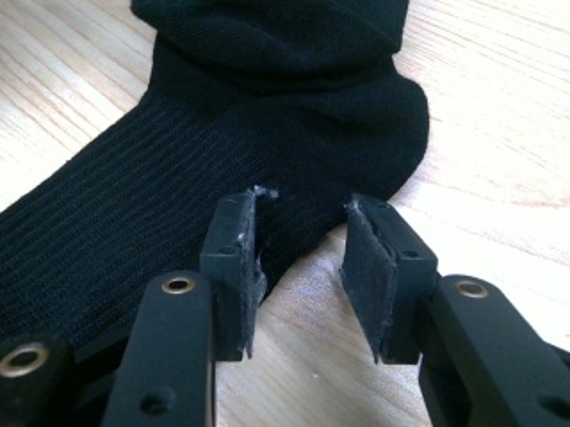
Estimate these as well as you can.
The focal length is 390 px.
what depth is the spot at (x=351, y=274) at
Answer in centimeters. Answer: 10cm
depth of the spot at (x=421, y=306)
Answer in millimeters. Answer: 71mm
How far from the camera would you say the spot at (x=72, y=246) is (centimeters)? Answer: 10cm
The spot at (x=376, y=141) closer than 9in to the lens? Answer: yes
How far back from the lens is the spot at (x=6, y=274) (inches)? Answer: 4in
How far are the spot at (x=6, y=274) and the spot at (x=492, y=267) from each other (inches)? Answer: 5in
